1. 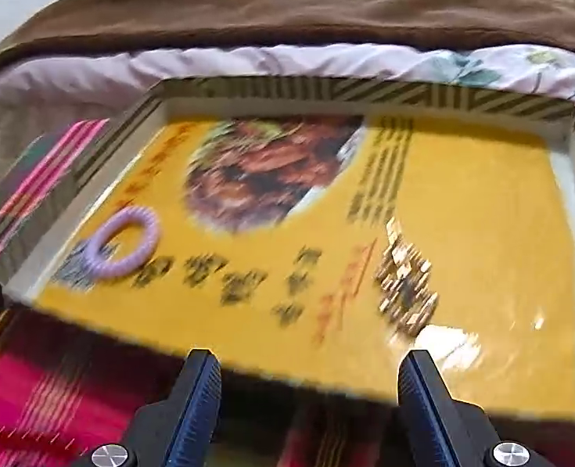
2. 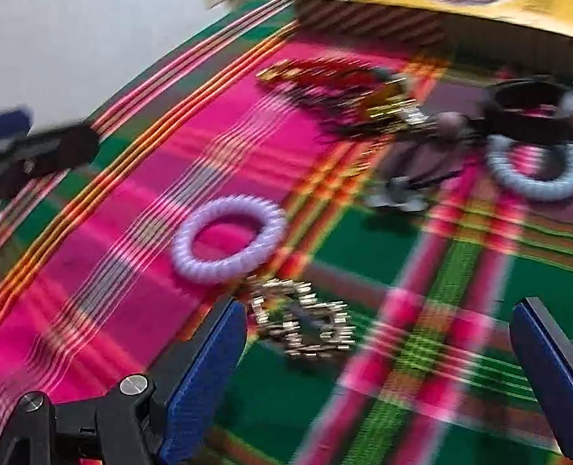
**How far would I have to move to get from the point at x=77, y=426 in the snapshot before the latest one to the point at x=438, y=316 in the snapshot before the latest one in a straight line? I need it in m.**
0.182 meters

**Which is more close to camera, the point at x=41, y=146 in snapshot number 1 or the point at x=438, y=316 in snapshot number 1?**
The point at x=438, y=316 in snapshot number 1

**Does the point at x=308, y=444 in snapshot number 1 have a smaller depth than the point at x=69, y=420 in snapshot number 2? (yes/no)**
No

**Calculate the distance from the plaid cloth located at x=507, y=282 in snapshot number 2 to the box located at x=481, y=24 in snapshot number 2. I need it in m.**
0.187 meters

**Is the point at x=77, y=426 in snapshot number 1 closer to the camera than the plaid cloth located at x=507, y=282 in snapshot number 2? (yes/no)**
No

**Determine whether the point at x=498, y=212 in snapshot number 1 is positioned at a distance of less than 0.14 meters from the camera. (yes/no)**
No

